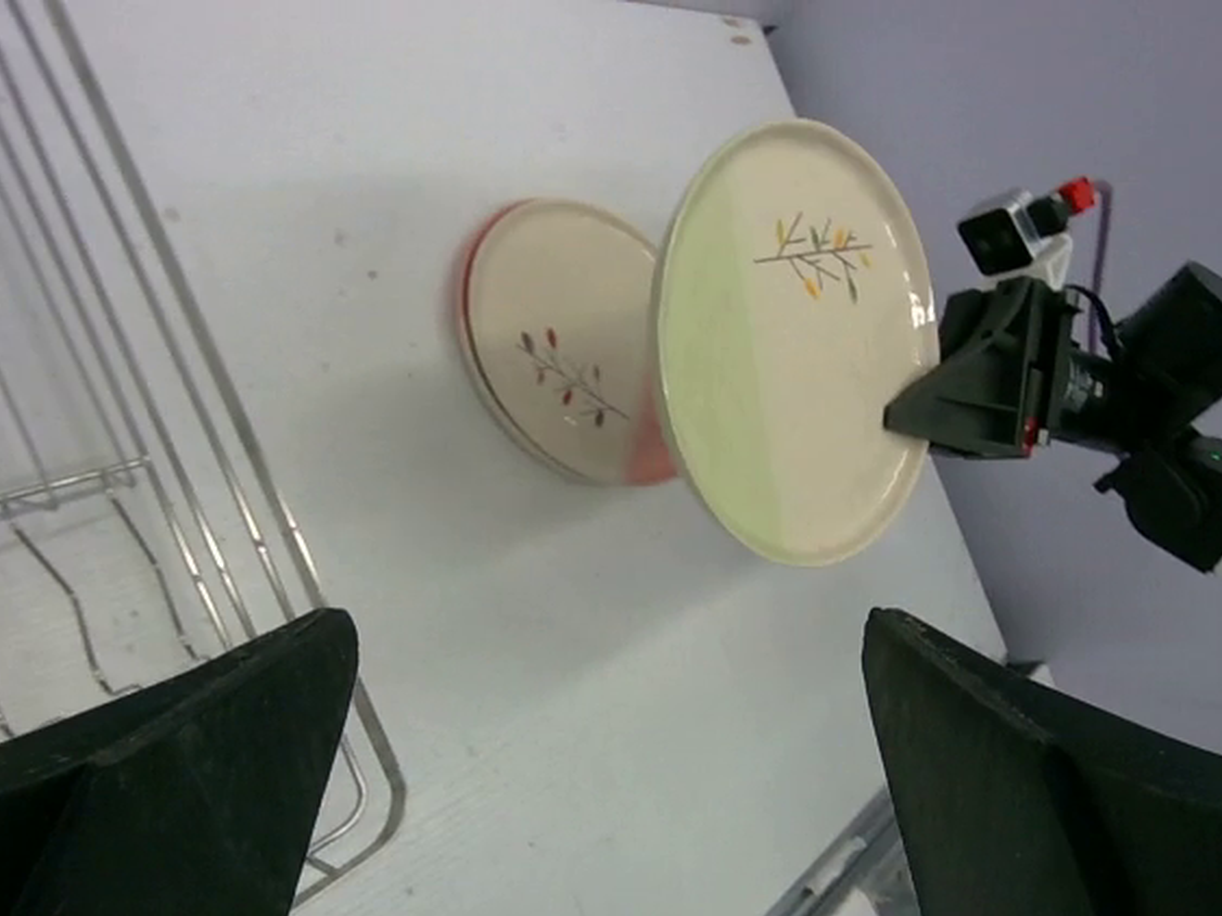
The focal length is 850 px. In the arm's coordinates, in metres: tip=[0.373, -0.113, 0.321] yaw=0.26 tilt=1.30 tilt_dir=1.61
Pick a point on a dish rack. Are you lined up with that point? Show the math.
Dish rack: pixel (120, 537)
Where the gripper would land if lowered straight down: (186, 750)
Error right in the image ≈ -0.043 m
Error up in the image ≈ 0.092 m
Image right, in the arm's axes = (cos(yaw), sin(yaw)) = (cos(0.26), sin(0.26)) = (0.966, 0.257)
Image up, in the arm's axes = (-sin(yaw), cos(yaw)) = (-0.257, 0.966)
Move = error right × image right + error up × image up = -0.043 × (0.966, 0.257) + 0.092 × (-0.257, 0.966) = (-0.065, 0.078) m
New position = tip + move = (0.373, -0.113) + (-0.065, 0.078) = (0.308, -0.035) m
Distance to move = √((-0.065)² + 0.078²) = 0.102 m
Lined up (within 0.02 m)? 0.102 ≥ 0.02, so no
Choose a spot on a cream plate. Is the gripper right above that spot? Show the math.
Cream plate: pixel (791, 287)
Where the gripper would land if lowered straight down: (186, 750)
Error right in the image ≈ 0.180 m
Error up in the image ≈ 0.206 m
Image right, in the arm's axes = (cos(yaw), sin(yaw)) = (cos(0.26), sin(0.26)) = (0.966, 0.257)
Image up, in the arm's axes = (-sin(yaw), cos(yaw)) = (-0.257, 0.966)
Move = error right × image right + error up × image up = 0.180 × (0.966, 0.257) + 0.206 × (-0.257, 0.966) = (0.121, 0.245) m
New position = tip + move = (0.373, -0.113) + (0.121, 0.245) = (0.494, 0.132) m
Distance to move = √(0.121² + 0.245²) = 0.273 m
Lined up (within 0.02 m)? 0.273 ≥ 0.02, so no
